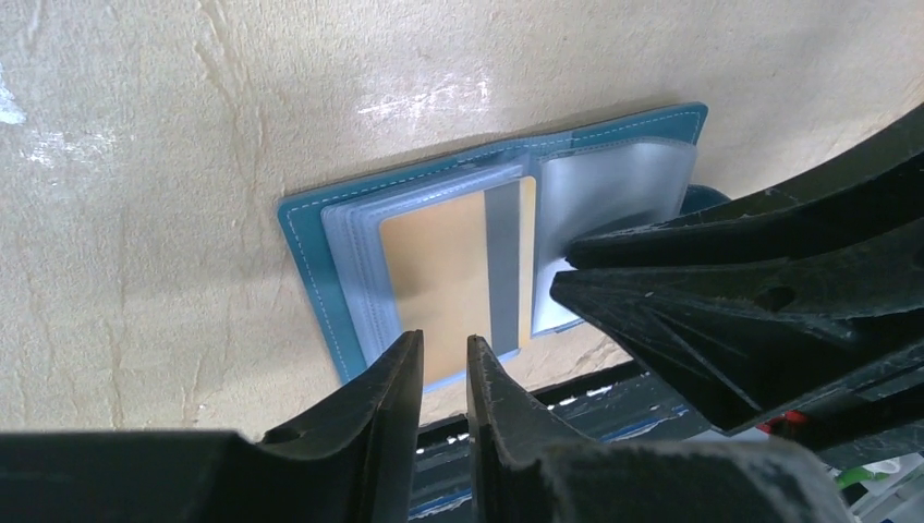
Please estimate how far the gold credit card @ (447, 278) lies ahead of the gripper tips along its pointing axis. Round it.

about 0.03 m

